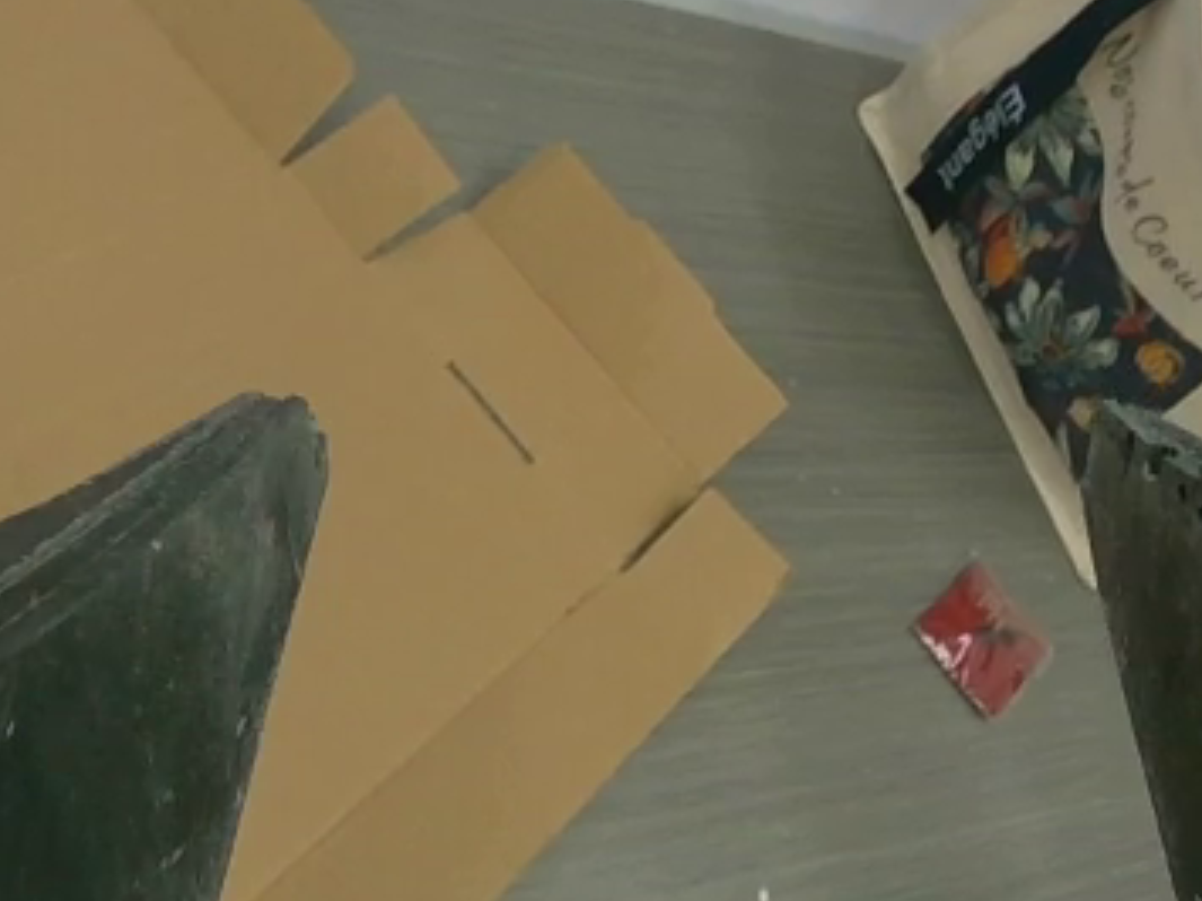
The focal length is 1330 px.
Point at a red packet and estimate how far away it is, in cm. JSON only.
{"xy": [983, 645], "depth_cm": 67.8}
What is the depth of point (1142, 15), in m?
0.689
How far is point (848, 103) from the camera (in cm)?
88.0
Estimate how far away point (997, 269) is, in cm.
77.6
